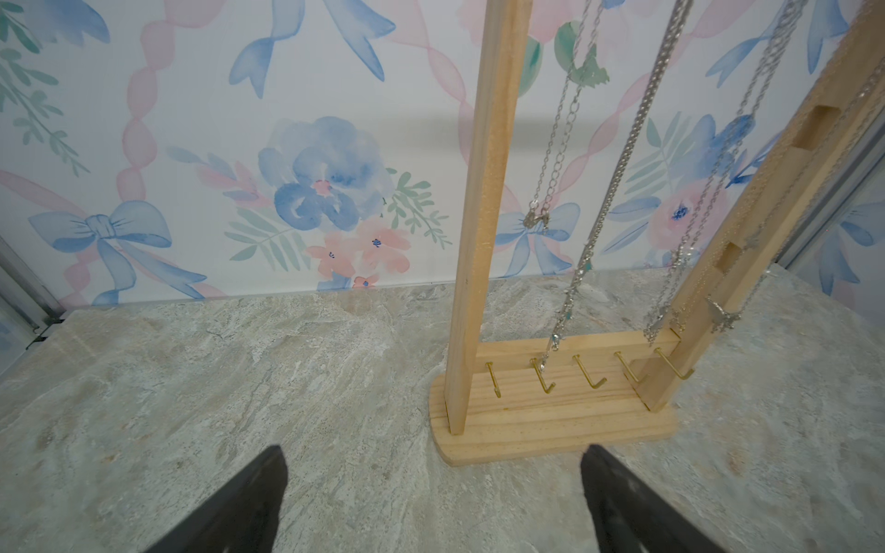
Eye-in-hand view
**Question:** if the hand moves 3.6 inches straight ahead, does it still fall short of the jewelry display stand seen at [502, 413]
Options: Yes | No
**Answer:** Yes

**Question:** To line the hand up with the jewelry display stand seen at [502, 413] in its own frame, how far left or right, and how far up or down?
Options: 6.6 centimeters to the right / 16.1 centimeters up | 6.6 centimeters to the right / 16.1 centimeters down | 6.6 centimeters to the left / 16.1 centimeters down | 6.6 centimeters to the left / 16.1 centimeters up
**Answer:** 6.6 centimeters to the right / 16.1 centimeters down

